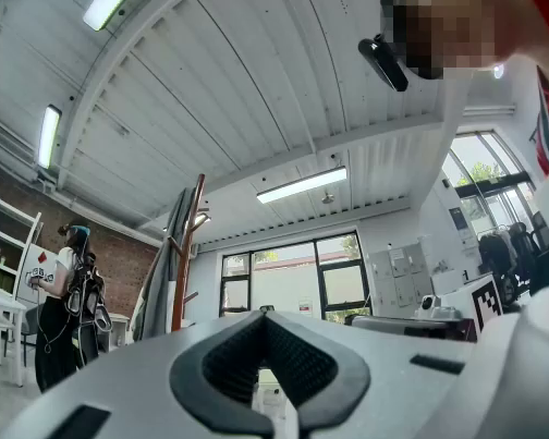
Is the distance from the camera to pixel (169, 93) greater than the distance to pixel (188, 145)?
a) No b) Yes
-> a
distance from camera to pixel (294, 275)?
a) 1.90m b) 3.51m
-> b
Could you estimate how much farther pixel (324, 227) is from the camera than pixel (204, 184)?
a) 1.08m b) 2.09m
-> a
Pixel (336, 143) — depth?
a) 1.77m b) 0.82m
-> a
How far does pixel (410, 269) sit from pixel (336, 143)?
a) 3.90m b) 6.99m c) 2.17m d) 1.21m
-> c
What's the z-distance of pixel (410, 269) from the camera?
a) 2.10m b) 7.55m c) 1.10m d) 3.98m
-> a
I want to know how far pixel (324, 227) is from pixel (294, 275).
a) 0.88m b) 1.24m c) 1.74m
-> b
